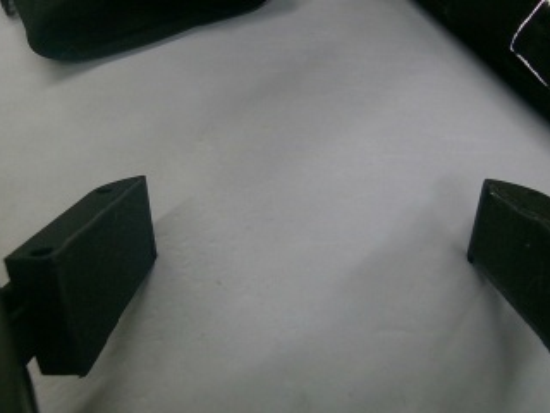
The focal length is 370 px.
### Depth to pixel (90, 43), please.
12.8 cm

### Which one is closer up, pixel (24, 133) or pixel (48, 257)?
pixel (48, 257)

### Give the depth of pixel (212, 164) relative to the camera.
11.3 cm

### how far pixel (212, 164) from pixel (482, 145)
8.5 cm

### Range to pixel (458, 212)?
10.6 cm

### Is it more than 5 cm from the camera to pixel (482, 145)?
yes

### Tell me how far into the scene pixel (286, 203) sits, measured from the camera.
10.7 cm

### Checking: how far is pixel (286, 203) from pixel (458, 212)?
5.0 cm

